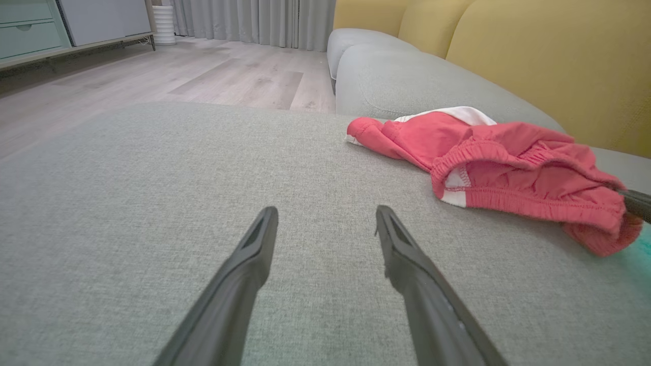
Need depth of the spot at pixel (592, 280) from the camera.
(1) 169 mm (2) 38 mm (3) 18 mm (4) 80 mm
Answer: 1
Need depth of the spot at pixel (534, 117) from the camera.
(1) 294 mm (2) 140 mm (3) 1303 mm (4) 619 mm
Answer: 4
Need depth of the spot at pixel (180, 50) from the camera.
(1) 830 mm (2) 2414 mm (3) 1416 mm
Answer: 2
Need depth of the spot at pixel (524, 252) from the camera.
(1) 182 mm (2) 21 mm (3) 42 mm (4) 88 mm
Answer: 1
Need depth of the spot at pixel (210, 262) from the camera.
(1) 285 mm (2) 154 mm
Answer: 2
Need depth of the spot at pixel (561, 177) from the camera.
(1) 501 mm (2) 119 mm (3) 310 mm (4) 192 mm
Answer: 4
